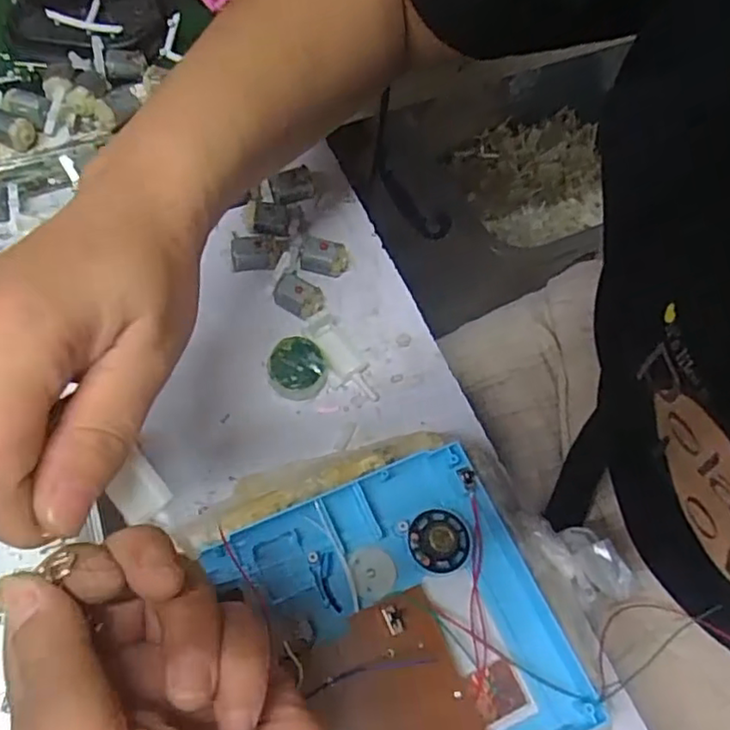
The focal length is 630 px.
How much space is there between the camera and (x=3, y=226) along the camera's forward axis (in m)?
0.38

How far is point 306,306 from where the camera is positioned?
36.8 cm

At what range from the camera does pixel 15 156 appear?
37.7cm

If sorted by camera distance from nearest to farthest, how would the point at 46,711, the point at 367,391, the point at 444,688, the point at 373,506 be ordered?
1. the point at 46,711
2. the point at 444,688
3. the point at 373,506
4. the point at 367,391

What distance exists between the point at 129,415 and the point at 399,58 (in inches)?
9.47

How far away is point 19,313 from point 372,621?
0.20 meters

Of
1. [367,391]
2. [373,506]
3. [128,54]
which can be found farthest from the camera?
[128,54]

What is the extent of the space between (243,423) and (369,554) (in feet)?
0.34

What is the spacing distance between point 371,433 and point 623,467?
0.476 feet

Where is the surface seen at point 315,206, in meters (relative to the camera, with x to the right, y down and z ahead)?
(-0.034, -0.104, 0.413)

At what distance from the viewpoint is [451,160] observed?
106.2cm

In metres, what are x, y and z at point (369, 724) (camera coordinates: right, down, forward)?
(0.001, 0.149, 0.261)

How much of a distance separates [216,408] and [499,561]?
0.17 meters

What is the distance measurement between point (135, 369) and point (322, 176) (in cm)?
27.7

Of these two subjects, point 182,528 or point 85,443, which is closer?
point 85,443

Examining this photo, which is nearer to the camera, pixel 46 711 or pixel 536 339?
pixel 46 711

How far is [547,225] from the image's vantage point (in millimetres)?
1002

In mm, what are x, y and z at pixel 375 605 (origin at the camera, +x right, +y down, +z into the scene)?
(4, 110, 287)

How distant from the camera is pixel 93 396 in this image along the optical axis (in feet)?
0.55

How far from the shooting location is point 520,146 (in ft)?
3.56

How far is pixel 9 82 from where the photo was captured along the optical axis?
16.26 inches

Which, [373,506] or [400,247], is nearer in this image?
[373,506]

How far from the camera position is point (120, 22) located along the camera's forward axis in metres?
0.43
